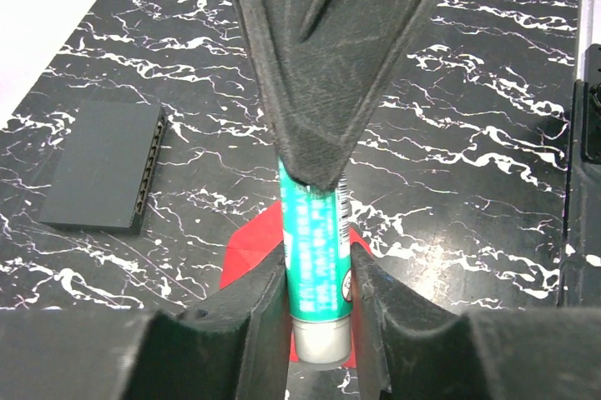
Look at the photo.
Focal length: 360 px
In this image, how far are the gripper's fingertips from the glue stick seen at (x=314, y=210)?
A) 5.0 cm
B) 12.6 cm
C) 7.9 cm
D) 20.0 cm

A) 5.0 cm

